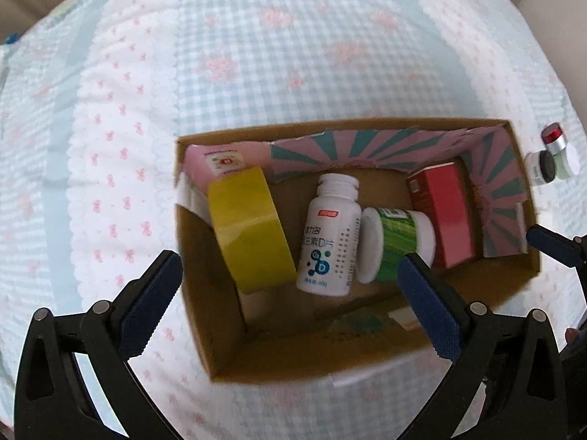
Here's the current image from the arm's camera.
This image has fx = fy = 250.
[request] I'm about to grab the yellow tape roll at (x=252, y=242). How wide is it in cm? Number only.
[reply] 4.2
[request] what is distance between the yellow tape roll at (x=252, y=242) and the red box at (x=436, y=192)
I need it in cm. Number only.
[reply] 18.3
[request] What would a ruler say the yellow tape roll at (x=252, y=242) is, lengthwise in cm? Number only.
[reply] 8.5
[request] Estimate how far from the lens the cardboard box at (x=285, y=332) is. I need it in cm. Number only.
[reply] 21.7
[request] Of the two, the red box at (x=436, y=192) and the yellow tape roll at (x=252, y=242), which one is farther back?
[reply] red box
